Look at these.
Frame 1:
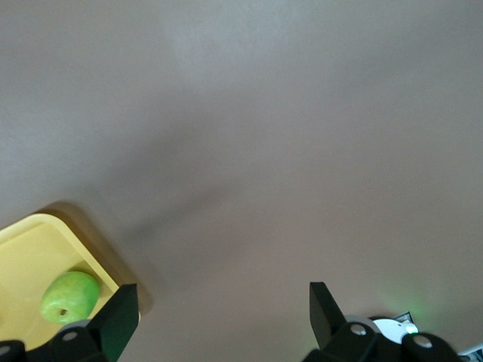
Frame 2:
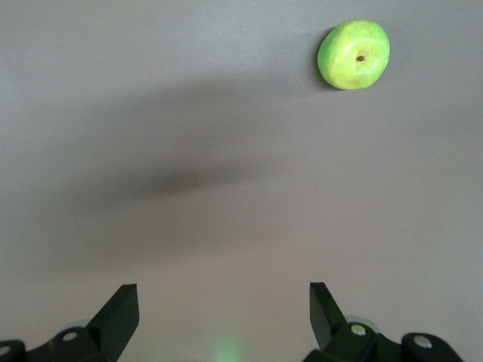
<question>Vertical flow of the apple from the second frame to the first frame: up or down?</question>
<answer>Down.</answer>
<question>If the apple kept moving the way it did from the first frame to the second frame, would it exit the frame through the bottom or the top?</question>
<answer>The top.</answer>
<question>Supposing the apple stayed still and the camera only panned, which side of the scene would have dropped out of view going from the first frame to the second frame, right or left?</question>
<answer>Right.</answer>
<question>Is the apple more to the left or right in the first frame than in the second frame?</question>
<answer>Left.</answer>
